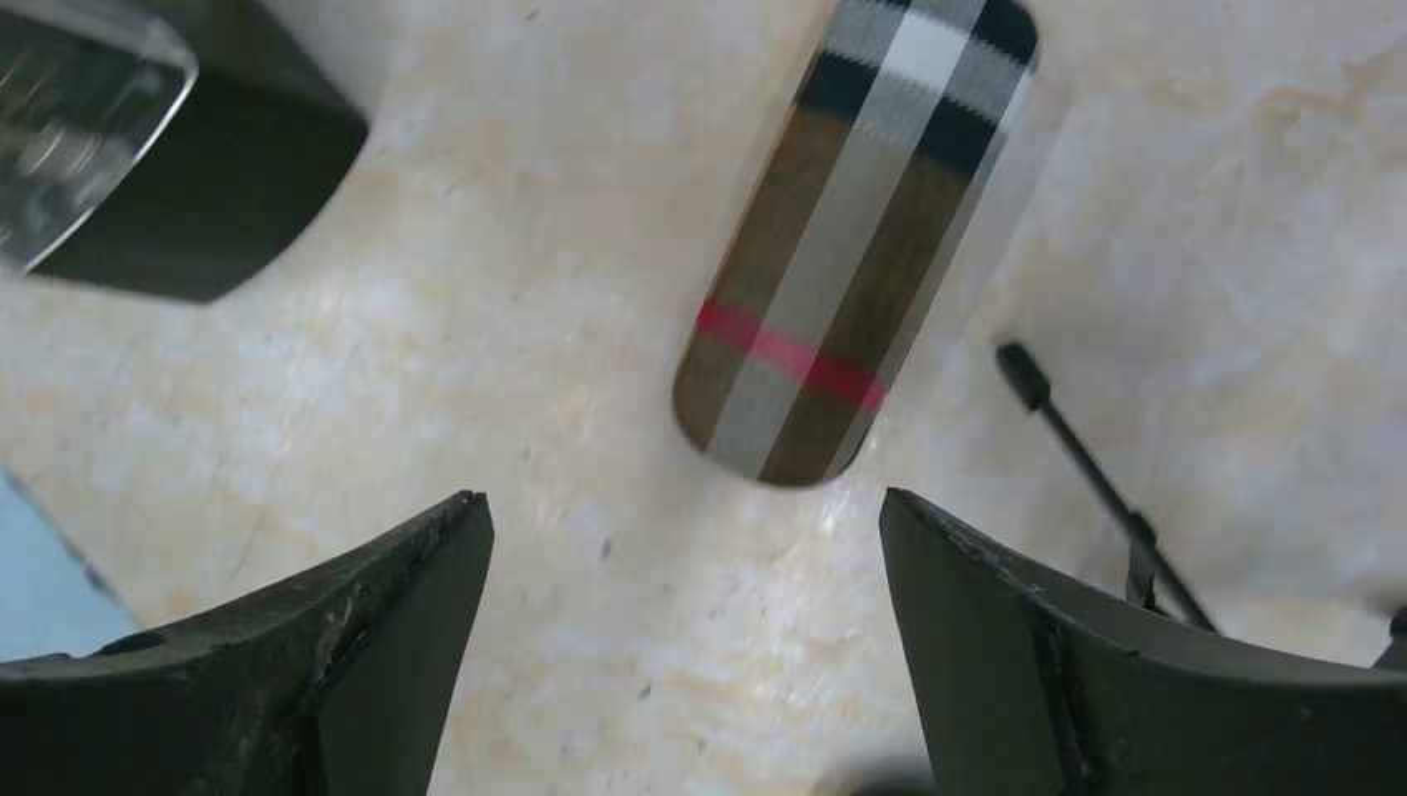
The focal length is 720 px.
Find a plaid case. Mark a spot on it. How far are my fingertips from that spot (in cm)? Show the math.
Where the fingertips would meet: at (684, 502), depth ≈ 14.9 cm
Plaid case: at (916, 82), depth ≈ 19.3 cm
Ahead = object depth - fingertip depth = 19.3 - 14.9 = 4.4 cm
Right of the fingertips ≈ 6.1 cm
Down from the fingertips ≈ -10.7 cm
Distance = √(ahead² + right² + down²) = √(4.4² + 6.1² + (-10.7)²) = 13.1 cm
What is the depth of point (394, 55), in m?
0.24
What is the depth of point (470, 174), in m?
0.24
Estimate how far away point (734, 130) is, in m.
0.23
